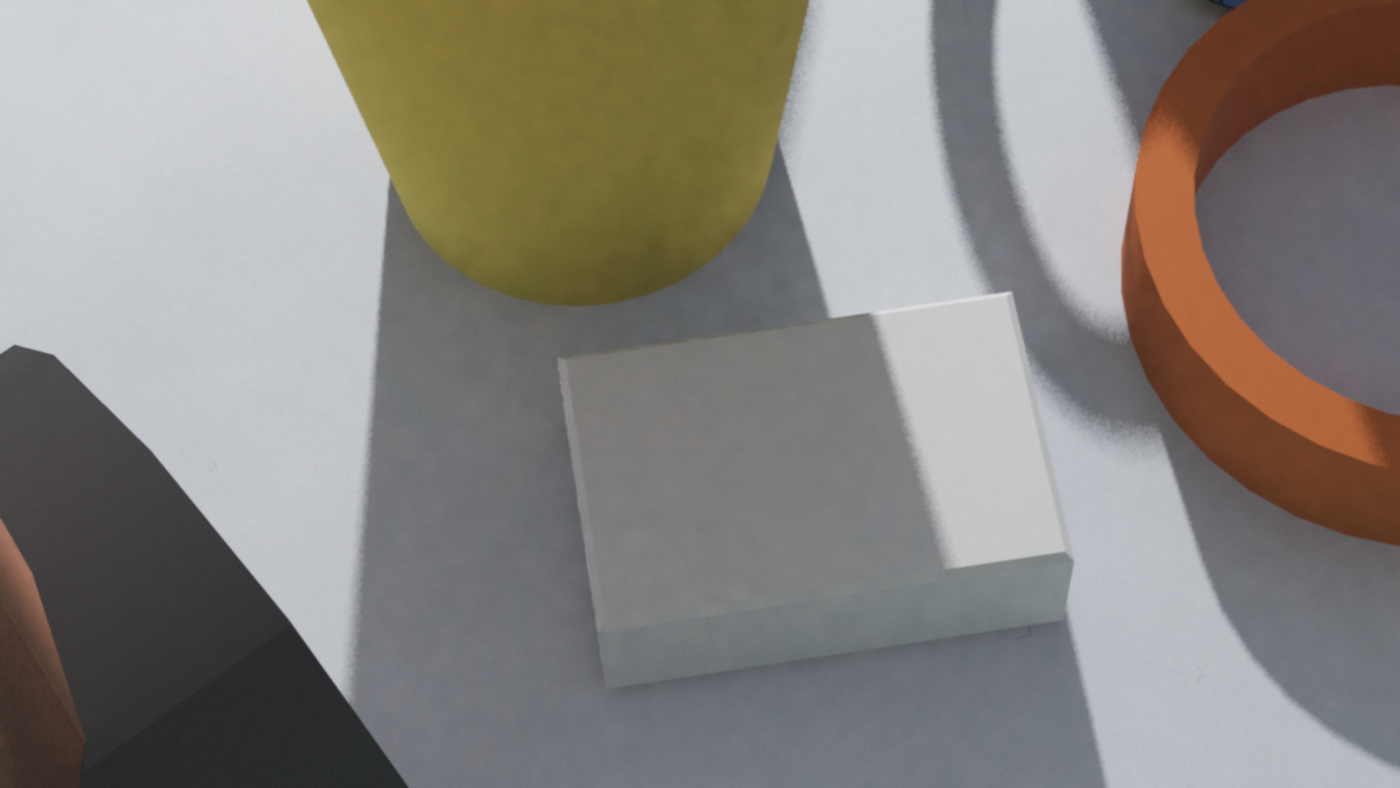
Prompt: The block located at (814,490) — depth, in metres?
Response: 0.460 m

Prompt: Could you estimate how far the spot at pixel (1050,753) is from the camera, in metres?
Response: 0.465 m

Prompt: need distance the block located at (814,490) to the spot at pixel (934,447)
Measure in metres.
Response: 0.019 m

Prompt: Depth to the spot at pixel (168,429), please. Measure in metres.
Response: 0.494 m

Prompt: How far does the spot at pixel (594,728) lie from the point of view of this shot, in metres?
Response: 0.469 m

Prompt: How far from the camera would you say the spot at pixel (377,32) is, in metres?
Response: 0.429 m

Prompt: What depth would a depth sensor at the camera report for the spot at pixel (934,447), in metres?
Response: 0.463 m

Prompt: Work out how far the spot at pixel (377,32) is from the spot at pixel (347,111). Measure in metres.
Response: 0.094 m

